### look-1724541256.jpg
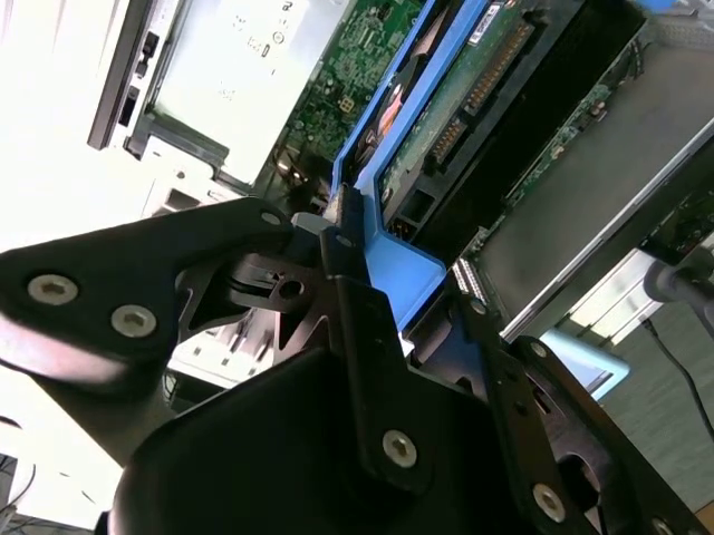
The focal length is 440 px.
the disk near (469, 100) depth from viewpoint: 11.7 cm
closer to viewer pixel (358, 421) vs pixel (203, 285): pixel (358, 421)
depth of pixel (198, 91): 27.1 cm
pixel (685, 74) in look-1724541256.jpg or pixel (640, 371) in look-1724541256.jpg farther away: pixel (640, 371) in look-1724541256.jpg
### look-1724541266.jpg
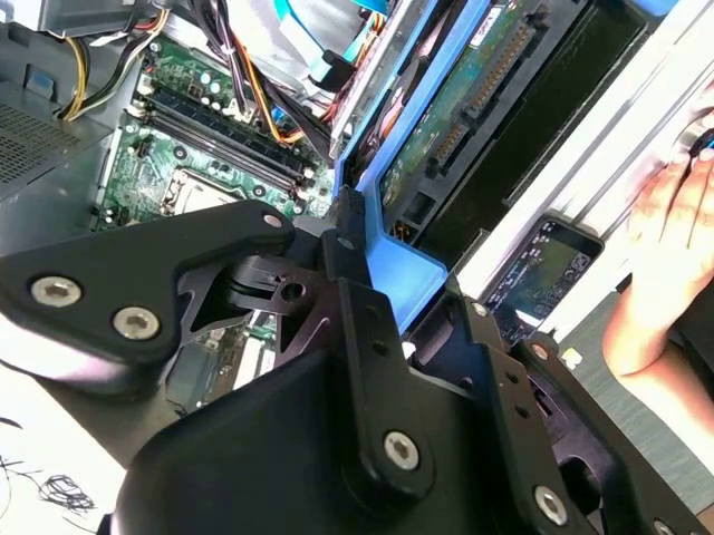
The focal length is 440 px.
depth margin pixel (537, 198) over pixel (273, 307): 32.6 cm
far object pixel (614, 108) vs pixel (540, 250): pixel (540, 250)
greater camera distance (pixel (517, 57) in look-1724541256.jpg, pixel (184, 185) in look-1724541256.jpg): pixel (184, 185) in look-1724541256.jpg
